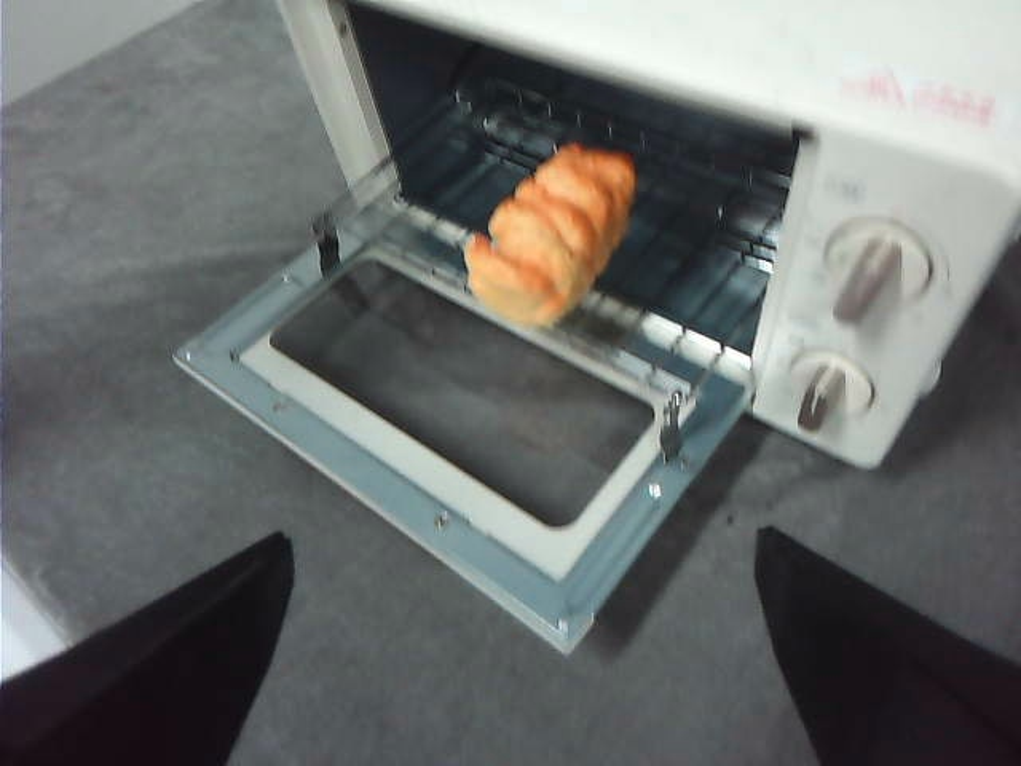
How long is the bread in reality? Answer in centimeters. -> 10.5 cm.
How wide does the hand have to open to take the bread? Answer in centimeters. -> 5.9 cm.
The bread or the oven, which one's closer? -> The oven.
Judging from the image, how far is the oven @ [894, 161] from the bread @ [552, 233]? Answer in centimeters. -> 15.0 cm.
